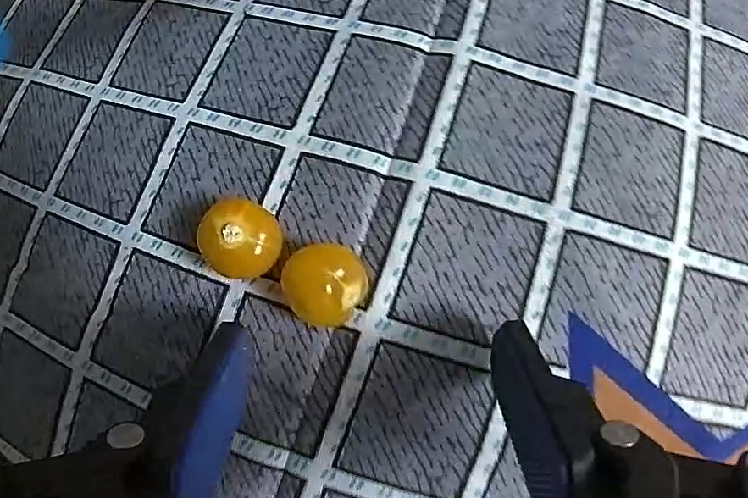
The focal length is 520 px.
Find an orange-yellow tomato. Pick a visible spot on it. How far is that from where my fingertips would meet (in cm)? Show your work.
Where the fingertips would meet: at (374, 345), depth ≈ 12.9 cm
Orange-yellow tomato: at (239, 237), depth ≈ 12.5 cm
Forward = object depth - fingertip depth = 12.5 - 12.9 = -0.4 cm
Right of the fingertips ≈ -3.3 cm
Down from the fingertips ≈ -2.8 cm
Total distance = √(forward² + right² + down²) = √((-0.4)² + (-3.3)² + (-2.8)²) = 4.3 cm
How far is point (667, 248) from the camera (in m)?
0.133
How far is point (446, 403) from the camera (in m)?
0.126
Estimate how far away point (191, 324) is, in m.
0.137
